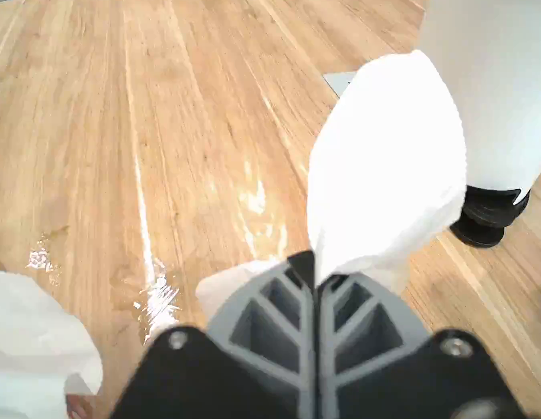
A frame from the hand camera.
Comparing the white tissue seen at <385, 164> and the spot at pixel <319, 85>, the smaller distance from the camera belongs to the white tissue seen at <385, 164>.
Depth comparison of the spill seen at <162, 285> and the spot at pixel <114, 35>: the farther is the spot at pixel <114, 35>.
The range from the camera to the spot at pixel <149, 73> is 538 mm.
